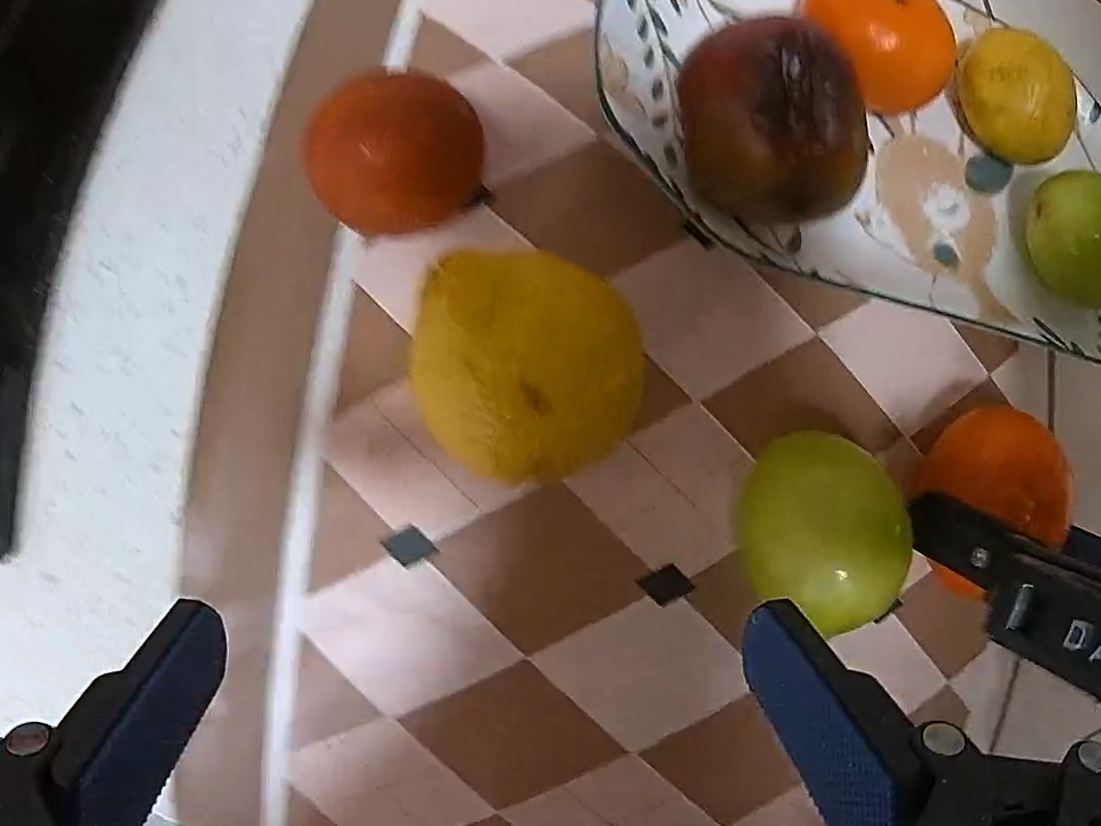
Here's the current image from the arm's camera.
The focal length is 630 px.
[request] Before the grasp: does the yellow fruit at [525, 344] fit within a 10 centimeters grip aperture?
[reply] Yes.
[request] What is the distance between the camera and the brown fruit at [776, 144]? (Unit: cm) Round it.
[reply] ~14 centimeters.
